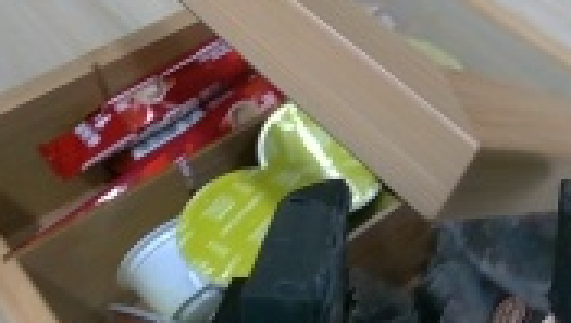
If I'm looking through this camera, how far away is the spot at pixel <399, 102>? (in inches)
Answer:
3.7 inches or so.
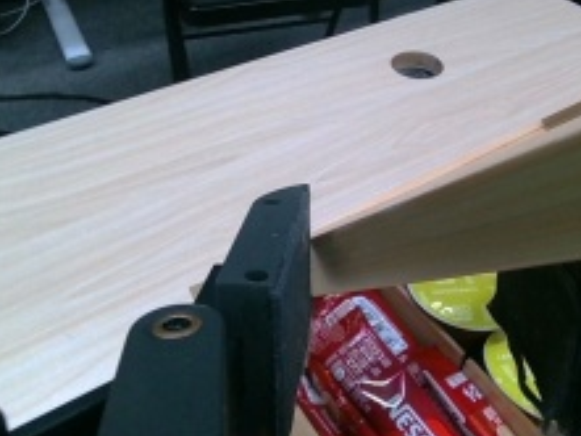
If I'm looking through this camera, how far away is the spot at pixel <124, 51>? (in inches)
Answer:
70.0 inches or so.
